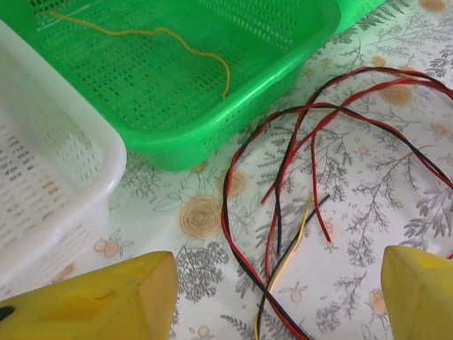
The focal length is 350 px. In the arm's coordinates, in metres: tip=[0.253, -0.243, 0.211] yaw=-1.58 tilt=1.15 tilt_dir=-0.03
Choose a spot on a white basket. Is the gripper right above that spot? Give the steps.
White basket: at (54, 157)
Spot straight below the gripper: below the picture
Offset right in the picture ≈ -0.201 m
Offset up in the picture ≈ 0.158 m
Picture right, in the arm's axes = (cos(yaw), sin(yaw)) = (cos(-1.58), sin(-1.58)) = (-0.009, -1.000)
Picture up, in the arm's axes = (-sin(yaw), cos(yaw)) = (1.000, -0.009)
Move = offset right · picture right + offset up · picture up = -0.201 · (-0.009, -1.000) + 0.158 · (1.000, -0.009) = (0.160, 0.200) m
New position = tip + move = (0.253, -0.243) + (0.160, 0.200) = (0.413, -0.043) m
Distance to move = √(0.160² + 0.200²) = 0.256 m
Lined up (within 0.02 m)? 0.256 ≥ 0.02, so no
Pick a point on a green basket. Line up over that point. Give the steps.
Green basket: at (243, 8)
Spot straight below the gripper: below the picture
Offset right in the picture ≈ -0.034 m
Offset up in the picture ≈ 0.368 m
Picture right, in the arm's axes = (cos(yaw), sin(yaw)) = (cos(-1.58), sin(-1.58)) = (-0.009, -1.000)
Picture up, in the arm's axes = (-sin(yaw), cos(yaw)) = (1.000, -0.009)
Move = offset right · picture right + offset up · picture up = -0.034 · (-0.009, -1.000) + 0.368 · (1.000, -0.009) = (0.368, 0.031) m
New position = tip + move = (0.253, -0.243) + (0.368, 0.031) = (0.621, -0.212) m
Distance to move = √(0.368² + 0.031²) = 0.369 m
Already lined up (within 0.02 m)? 0.369 ≥ 0.02, so no
